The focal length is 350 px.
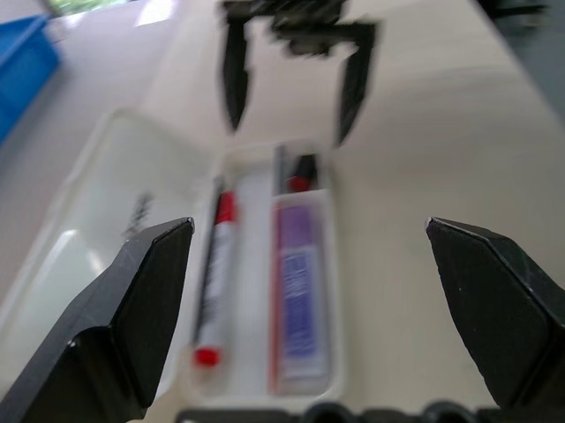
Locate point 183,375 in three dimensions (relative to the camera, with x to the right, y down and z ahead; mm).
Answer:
(-56, 93, 198)

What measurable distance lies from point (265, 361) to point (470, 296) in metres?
0.145

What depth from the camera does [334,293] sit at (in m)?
0.217

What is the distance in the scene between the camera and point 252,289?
0.751 feet

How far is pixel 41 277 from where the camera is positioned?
6.96 inches

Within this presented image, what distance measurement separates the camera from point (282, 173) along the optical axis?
0.285 metres

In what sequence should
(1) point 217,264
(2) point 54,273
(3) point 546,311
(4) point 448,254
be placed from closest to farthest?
(3) point 546,311, (4) point 448,254, (2) point 54,273, (1) point 217,264

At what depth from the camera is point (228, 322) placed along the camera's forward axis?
0.713 ft

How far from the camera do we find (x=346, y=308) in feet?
0.695

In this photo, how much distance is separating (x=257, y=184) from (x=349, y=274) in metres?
0.107

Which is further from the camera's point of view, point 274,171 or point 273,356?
point 274,171

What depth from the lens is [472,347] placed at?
0.080m

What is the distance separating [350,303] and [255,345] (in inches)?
2.45

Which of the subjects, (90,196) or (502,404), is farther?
(90,196)

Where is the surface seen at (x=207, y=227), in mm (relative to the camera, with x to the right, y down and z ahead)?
(-54, 11, 256)

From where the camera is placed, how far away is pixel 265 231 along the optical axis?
0.839ft

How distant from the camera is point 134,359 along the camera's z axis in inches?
2.55

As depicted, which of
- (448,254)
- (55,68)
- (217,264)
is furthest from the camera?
(55,68)

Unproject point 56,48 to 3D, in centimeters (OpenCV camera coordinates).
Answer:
(-34.9, -25.8, 53.6)

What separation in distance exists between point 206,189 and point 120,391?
0.728 feet

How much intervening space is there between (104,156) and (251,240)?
0.115 meters

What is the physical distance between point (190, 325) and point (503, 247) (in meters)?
0.183

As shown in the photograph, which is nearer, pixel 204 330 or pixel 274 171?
pixel 204 330
